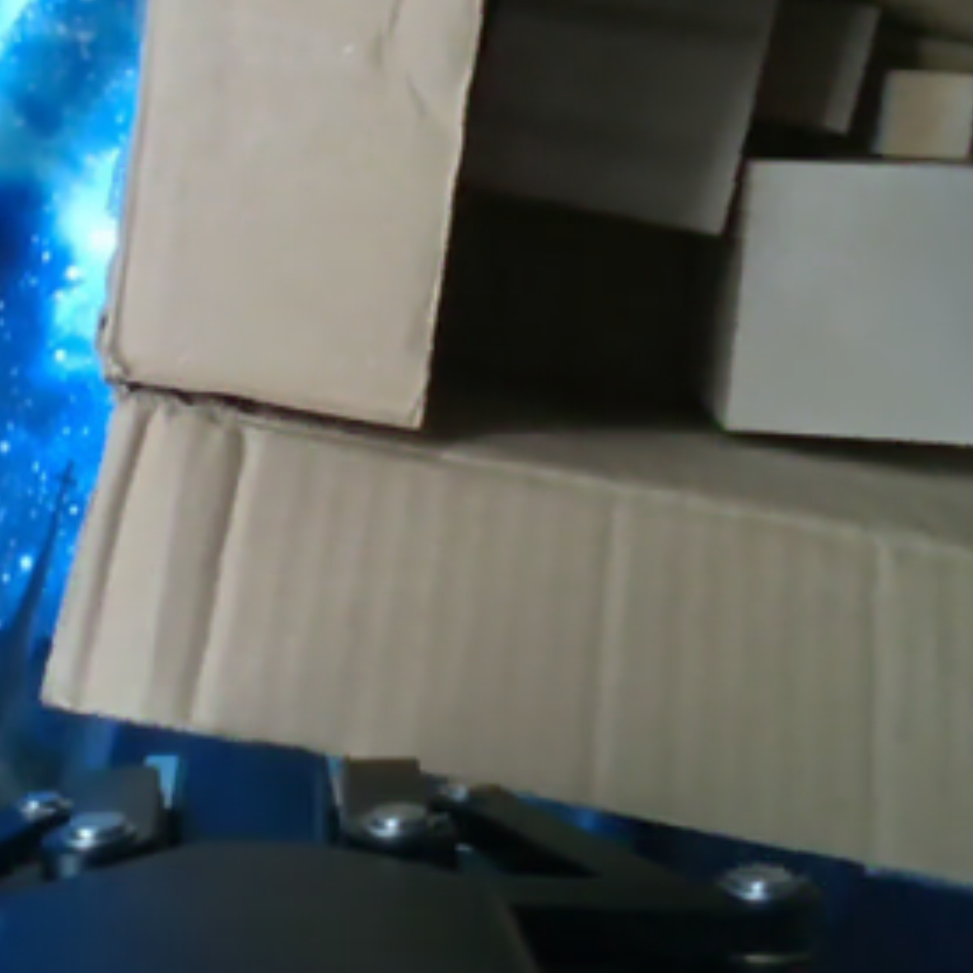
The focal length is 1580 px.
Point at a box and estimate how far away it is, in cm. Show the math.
Location: (876, 274)
Opposite edges: (864, 439), (882, 163)
Size in the image = √((882 - 864)² + (439 - 163)²) = 277 px
Physical size ≈ 5.9 cm
Depth = focal length × physical size / size in the image = 1580 × 5.9 / 277 = 33.7 cm
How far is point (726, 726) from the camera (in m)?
0.267
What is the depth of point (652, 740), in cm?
26.7
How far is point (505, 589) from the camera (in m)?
0.267
